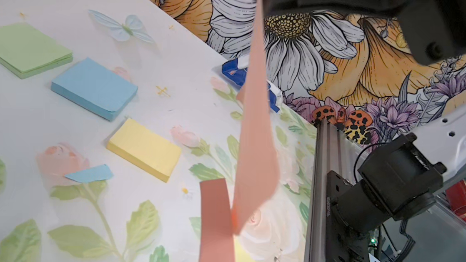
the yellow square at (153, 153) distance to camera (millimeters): 333
